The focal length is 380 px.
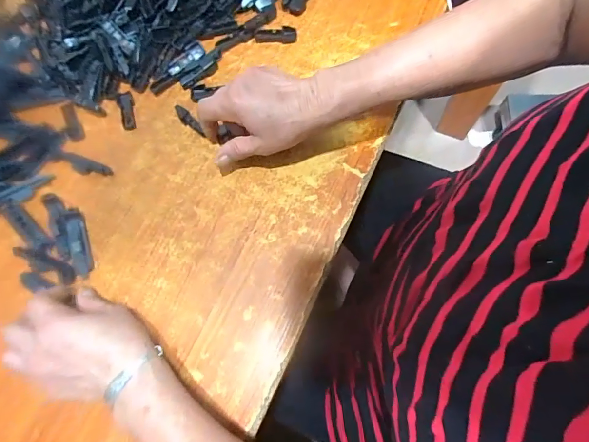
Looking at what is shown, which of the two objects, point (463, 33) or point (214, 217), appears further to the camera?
point (214, 217)

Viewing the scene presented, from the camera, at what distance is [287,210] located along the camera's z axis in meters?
0.404

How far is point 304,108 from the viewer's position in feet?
1.147

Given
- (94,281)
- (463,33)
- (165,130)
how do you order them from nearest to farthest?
(463,33)
(94,281)
(165,130)

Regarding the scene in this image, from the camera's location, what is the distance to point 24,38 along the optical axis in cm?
49.2

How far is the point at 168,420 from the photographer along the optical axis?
28.3cm

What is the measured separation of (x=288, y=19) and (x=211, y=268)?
0.327 m

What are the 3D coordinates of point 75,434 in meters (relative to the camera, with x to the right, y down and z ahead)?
(-0.202, 0.197, 0.350)

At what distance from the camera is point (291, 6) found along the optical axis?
481 mm

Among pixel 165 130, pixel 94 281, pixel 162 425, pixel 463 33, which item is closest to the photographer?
pixel 162 425

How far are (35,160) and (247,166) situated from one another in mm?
249

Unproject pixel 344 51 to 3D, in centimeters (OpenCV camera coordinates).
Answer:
(6.2, -20.6, 46.3)

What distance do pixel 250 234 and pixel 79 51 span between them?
317mm

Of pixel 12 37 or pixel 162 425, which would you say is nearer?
pixel 162 425

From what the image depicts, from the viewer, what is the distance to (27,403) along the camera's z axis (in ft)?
1.193

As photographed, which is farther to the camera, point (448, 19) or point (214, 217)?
point (214, 217)

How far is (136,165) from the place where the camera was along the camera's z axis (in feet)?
1.430

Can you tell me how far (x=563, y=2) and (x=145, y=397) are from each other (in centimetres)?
43.3

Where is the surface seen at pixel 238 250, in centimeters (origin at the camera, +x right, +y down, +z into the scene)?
(-5.8, 3.1, 39.3)

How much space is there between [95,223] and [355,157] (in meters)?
0.293

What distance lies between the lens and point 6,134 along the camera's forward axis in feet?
1.470

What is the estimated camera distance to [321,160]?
41.8 centimetres

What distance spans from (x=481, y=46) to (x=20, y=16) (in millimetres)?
564
